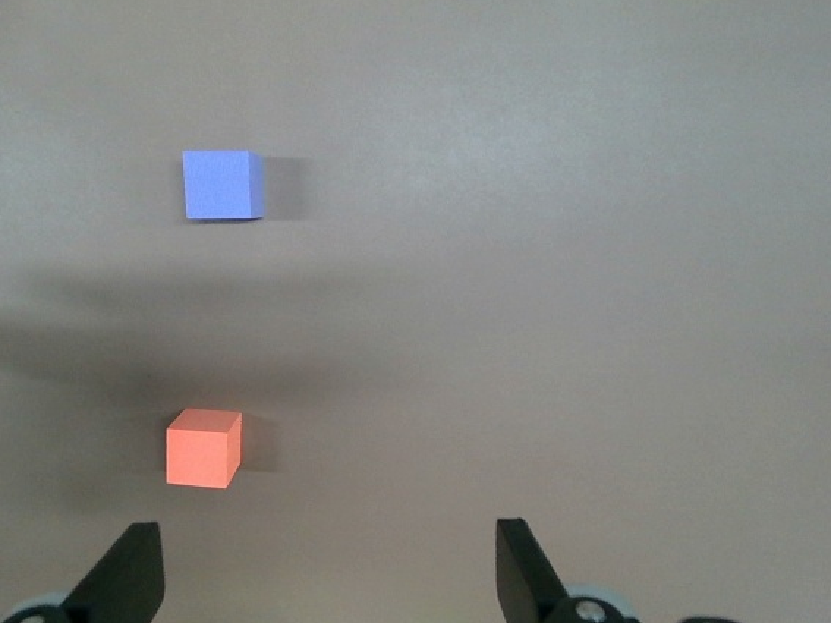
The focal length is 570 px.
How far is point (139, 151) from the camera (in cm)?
56.1
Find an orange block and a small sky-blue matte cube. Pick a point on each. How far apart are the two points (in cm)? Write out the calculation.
Orange block: at (202, 439), depth: about 56.3 cm
Small sky-blue matte cube: at (222, 178), depth: about 50.6 cm
Difference in the image plane: about 24.7 cm
Depth difference = 56.3 - 50.6 = 5.7 cm
Distance = sqrt(difference in the image plane^2 + depth difference^2) = sqrt(24.7^2 + 5.7^2) = 25.3 cm
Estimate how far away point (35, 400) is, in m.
0.622
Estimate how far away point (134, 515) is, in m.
0.650
